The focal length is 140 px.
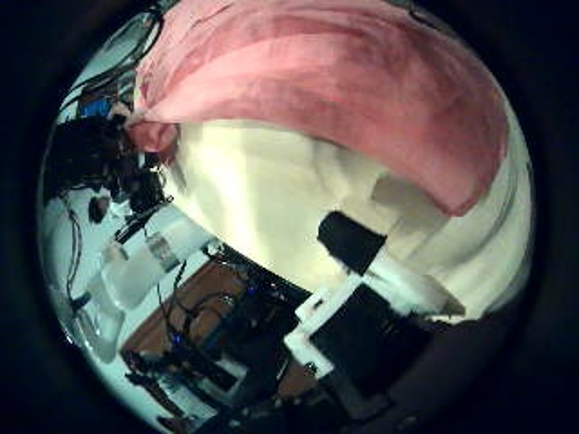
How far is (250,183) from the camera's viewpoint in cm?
13.8

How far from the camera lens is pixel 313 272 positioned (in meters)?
0.16

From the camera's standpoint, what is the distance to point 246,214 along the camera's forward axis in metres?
0.17

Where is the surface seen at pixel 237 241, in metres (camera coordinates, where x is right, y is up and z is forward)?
(-0.077, -0.046, 0.214)

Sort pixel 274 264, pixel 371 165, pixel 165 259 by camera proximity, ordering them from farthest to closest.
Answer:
1. pixel 165 259
2. pixel 274 264
3. pixel 371 165

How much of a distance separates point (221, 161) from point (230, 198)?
0.05m

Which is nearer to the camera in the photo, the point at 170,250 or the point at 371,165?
the point at 371,165

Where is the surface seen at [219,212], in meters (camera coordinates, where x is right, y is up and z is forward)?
(-0.100, 0.002, 0.197)

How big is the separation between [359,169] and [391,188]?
0.089ft

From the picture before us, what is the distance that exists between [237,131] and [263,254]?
0.16 meters

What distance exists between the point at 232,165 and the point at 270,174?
4.9cm

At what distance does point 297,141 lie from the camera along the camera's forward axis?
95mm

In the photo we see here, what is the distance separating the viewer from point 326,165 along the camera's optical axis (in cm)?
9.4

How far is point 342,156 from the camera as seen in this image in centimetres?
8.5

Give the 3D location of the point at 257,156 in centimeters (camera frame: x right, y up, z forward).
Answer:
(-2.5, 5.2, 11.8)

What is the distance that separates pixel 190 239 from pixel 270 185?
0.933 feet

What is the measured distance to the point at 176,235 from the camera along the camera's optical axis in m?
0.27

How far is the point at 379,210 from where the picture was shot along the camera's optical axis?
3.55 inches

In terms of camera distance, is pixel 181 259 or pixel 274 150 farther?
pixel 181 259

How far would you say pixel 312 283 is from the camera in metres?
0.17

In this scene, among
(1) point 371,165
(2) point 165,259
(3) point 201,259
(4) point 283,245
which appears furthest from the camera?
(3) point 201,259

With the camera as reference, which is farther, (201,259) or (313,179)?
(201,259)

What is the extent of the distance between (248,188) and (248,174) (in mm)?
17
